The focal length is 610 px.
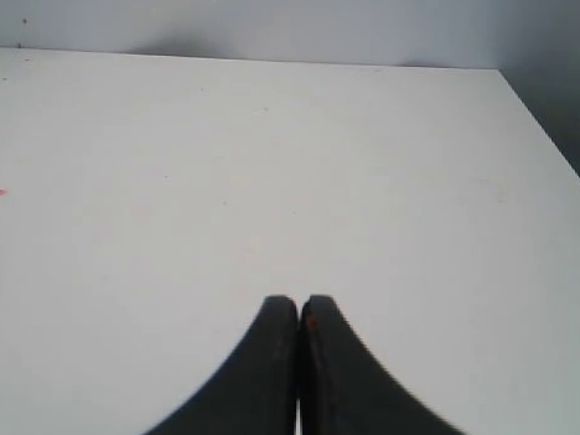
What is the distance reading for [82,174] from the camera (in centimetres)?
48.7

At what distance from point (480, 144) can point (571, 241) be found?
146 millimetres

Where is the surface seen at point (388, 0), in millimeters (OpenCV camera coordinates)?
(109, -239, 670)

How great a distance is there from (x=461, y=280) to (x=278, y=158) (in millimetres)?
196

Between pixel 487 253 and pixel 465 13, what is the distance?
0.354 meters

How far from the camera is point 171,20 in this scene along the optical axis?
2.246ft

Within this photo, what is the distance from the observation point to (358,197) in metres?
0.481

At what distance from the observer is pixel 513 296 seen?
15.50 inches

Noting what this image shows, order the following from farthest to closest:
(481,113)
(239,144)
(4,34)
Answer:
1. (4,34)
2. (481,113)
3. (239,144)

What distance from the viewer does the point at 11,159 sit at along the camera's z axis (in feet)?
1.643

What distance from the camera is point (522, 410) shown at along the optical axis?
1.057 ft

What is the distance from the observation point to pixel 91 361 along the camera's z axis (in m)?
0.334

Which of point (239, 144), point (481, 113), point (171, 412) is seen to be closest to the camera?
point (171, 412)

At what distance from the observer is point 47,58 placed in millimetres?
679

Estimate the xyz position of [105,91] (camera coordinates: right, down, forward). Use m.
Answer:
(-0.186, -0.128, 0.617)

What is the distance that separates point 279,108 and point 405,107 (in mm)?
130

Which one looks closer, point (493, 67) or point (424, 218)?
point (424, 218)

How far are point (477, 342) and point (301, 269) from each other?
4.63 inches

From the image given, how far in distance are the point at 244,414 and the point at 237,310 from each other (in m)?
0.300

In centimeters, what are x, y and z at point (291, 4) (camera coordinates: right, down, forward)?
(0.2, -23.7, 67.5)

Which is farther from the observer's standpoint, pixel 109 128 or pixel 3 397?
pixel 109 128

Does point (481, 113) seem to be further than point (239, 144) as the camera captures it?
Yes

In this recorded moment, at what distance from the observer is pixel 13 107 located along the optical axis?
0.578 m
